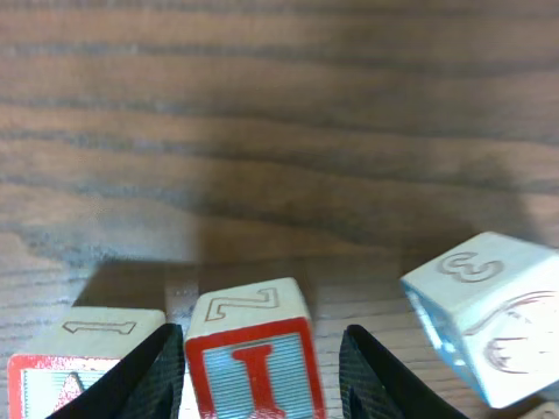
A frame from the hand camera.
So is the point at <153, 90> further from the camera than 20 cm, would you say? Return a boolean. false
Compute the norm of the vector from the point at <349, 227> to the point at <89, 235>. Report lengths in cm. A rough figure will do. 8
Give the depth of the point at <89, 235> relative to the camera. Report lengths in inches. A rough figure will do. 4
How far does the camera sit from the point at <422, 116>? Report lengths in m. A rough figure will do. 0.11
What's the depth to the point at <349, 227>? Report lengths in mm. 116
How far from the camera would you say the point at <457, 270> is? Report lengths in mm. 105
